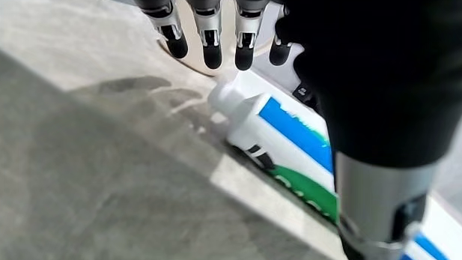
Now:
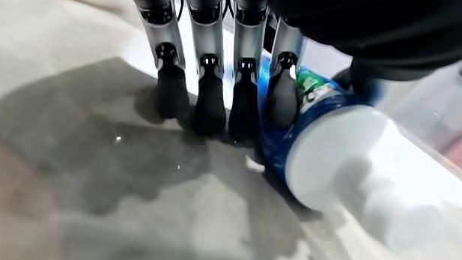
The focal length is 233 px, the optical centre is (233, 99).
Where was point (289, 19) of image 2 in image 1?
on the gripper
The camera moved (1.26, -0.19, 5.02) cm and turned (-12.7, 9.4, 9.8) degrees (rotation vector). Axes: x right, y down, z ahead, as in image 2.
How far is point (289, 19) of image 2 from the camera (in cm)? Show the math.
Match in image 1: it moves with the camera, so can't triangulate
Estimated depth ≈ 7.4 cm
